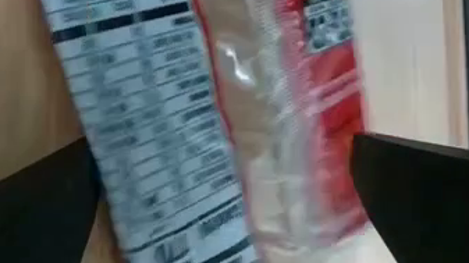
The label-panel packet near (134, 88) right of the gripper? Answer yes or no.

no

In this picture, how far from the camera is the label-panel packet near (134, 88)? Tell me briefly.

The range from the camera to the label-panel packet near (134, 88) is 9.3 centimeters.

